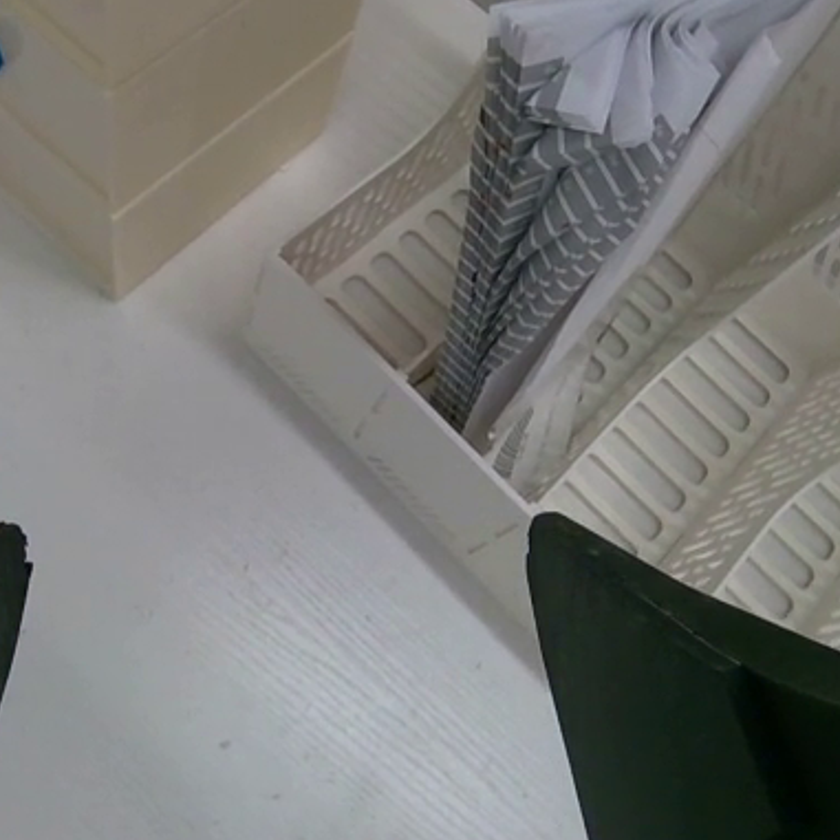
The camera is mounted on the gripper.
The side offset from the fingertips to the file rack at (x=744, y=395) works out to 26.2 centimetres right.
Looking through the camera, the file rack at (x=744, y=395) is about 50.7 centimetres away.
